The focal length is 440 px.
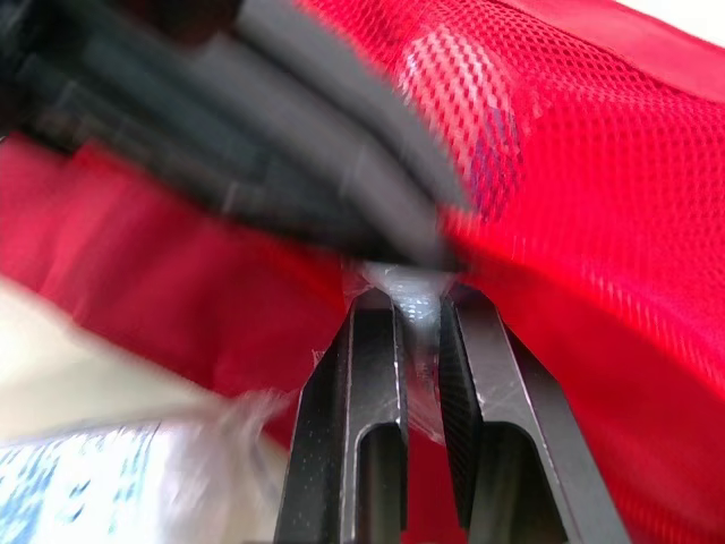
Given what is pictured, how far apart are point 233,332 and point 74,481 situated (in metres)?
0.049

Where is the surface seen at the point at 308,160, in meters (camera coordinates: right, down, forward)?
(-0.008, -0.015, 0.061)

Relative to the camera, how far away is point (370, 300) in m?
0.080

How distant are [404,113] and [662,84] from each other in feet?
0.344

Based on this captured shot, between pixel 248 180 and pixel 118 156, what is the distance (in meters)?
0.019

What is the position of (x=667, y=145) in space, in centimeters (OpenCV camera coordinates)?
(7.9, -3.2, 11.3)

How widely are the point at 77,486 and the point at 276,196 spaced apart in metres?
0.090

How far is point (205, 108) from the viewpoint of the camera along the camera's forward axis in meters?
0.059

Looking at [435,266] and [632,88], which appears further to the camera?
[632,88]

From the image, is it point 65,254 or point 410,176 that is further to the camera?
point 65,254

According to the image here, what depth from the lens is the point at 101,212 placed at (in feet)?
0.418

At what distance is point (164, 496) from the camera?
10.1 cm

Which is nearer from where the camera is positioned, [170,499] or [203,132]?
[203,132]

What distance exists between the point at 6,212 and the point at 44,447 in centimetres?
7.0

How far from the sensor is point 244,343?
0.121 metres

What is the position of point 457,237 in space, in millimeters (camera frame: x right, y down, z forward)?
(15, -5, 70)

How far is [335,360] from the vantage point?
7.0 cm

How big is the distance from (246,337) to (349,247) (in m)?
0.066

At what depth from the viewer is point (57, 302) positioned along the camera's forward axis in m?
0.121

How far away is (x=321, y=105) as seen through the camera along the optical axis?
0.206ft

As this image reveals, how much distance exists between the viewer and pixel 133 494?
100 mm
